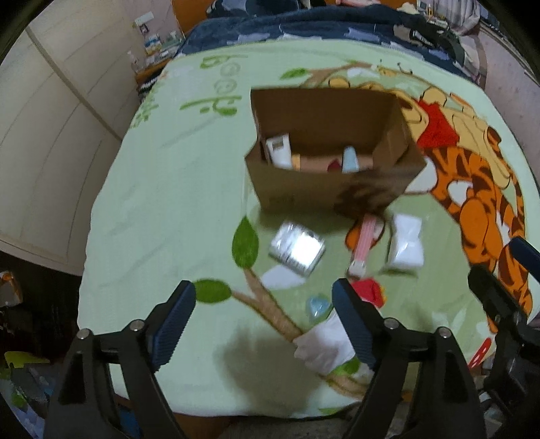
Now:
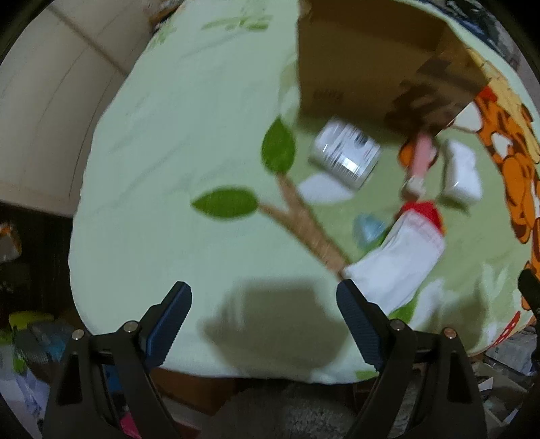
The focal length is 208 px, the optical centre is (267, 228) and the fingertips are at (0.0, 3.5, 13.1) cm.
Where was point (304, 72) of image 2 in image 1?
[258, 186]
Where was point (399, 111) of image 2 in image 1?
[345, 201]
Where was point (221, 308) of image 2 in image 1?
[210, 366]
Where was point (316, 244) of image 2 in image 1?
[276, 321]
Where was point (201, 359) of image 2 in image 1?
[197, 402]
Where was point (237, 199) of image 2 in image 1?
[215, 288]
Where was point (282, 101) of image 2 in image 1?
[247, 200]
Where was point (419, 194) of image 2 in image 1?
[358, 275]
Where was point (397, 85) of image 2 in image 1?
[337, 186]
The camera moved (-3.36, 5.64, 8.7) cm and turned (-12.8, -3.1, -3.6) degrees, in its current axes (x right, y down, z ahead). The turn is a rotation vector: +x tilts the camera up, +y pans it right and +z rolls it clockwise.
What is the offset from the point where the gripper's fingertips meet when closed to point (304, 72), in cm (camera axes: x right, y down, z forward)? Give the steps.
Match in image 1: (258, 186)
Lens distortion: too large to triangulate
Depth ≈ 18.3 cm
Right of the camera ≈ 4.1 cm
Down from the camera ≈ -17.7 cm
From the fingertips = (right, down, depth) - fingertips = (4.1, -17.7, 18.3) - (0.0, 3.5, 13.1) = (4.1, -21.2, 5.2) cm
Is that point where the fingertips would close? no
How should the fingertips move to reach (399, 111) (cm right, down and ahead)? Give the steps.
Match in image 1: (345, 201)
Lens distortion: too large to triangulate
Depth ≈ 19.7 cm
Right of the camera ≈ 17.1 cm
Down from the camera ≈ -15.2 cm
From the fingertips = (right, down, depth) - fingertips = (17.1, -15.2, 19.7) - (0.0, 3.5, 13.1) = (17.1, -18.7, 6.6) cm
Is that point where the fingertips would close? no
